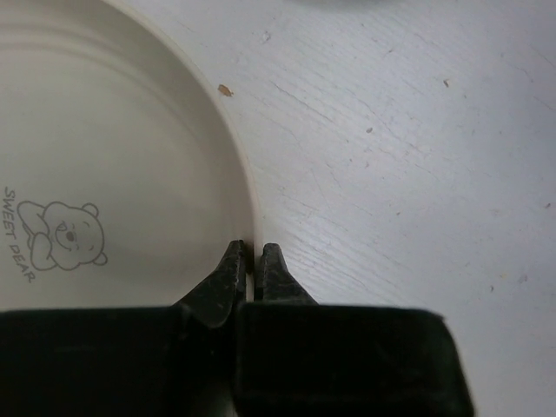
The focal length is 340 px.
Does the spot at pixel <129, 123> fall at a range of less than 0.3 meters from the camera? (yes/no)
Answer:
yes
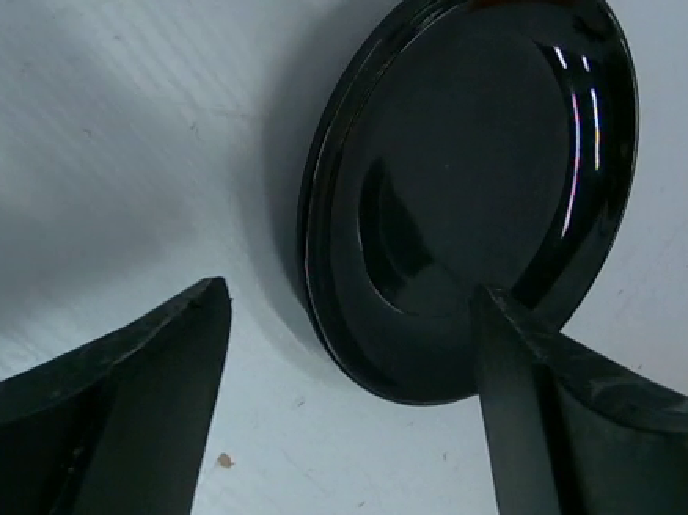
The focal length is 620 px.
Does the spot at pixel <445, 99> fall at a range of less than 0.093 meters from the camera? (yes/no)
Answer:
no
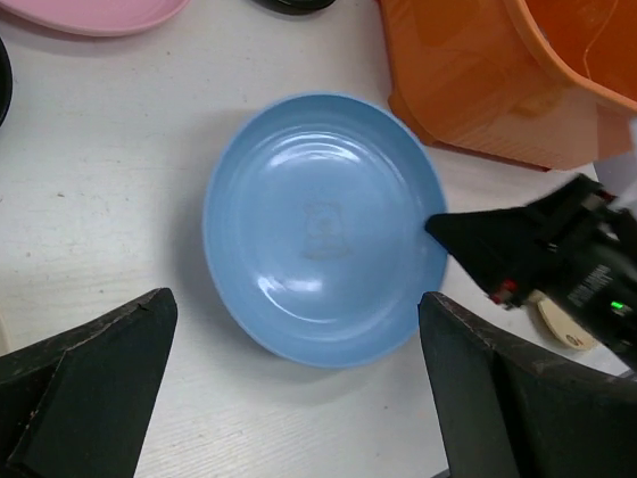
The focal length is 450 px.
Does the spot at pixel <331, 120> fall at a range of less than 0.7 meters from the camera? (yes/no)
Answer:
yes
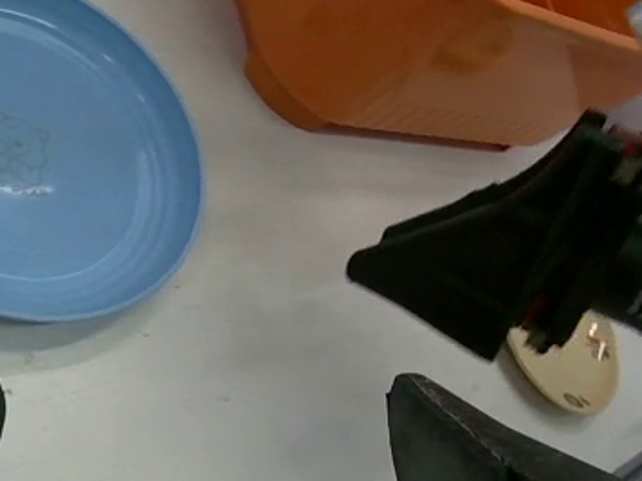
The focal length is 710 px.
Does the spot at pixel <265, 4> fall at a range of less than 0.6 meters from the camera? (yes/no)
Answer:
yes
